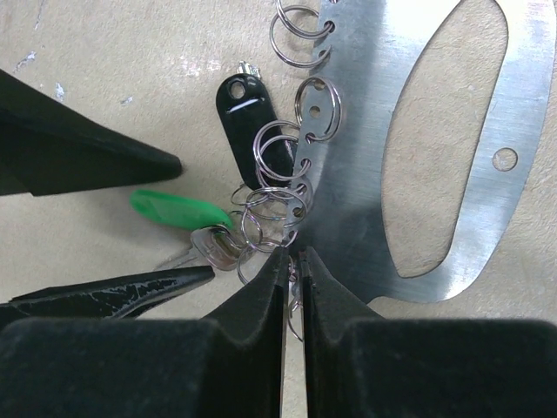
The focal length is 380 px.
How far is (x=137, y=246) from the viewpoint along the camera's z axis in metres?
0.186

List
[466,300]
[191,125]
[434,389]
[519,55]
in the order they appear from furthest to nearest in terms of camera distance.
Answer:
[191,125] → [466,300] → [519,55] → [434,389]

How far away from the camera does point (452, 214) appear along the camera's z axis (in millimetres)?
139

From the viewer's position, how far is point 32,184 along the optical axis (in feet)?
0.448

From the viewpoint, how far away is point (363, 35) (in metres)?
0.135

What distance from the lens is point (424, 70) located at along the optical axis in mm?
131

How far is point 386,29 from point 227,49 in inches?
2.43

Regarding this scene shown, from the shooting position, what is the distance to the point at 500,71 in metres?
0.124

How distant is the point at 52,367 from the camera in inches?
1.28

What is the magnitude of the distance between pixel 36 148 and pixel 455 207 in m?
0.142

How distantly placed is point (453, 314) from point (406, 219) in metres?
0.043

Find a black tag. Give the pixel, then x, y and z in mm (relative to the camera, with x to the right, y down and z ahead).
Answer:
(245,121), at (-13, -35, 151)

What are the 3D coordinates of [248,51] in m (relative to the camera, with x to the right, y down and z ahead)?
(-0.012, -0.061, 0.149)

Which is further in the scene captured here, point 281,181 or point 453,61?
point 281,181

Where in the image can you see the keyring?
(357,104)

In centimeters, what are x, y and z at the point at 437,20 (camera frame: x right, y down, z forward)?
(5.4, -6.4, 12.7)

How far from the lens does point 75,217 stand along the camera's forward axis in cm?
19.4

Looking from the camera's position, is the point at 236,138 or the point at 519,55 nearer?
the point at 519,55

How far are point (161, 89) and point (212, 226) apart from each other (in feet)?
0.205
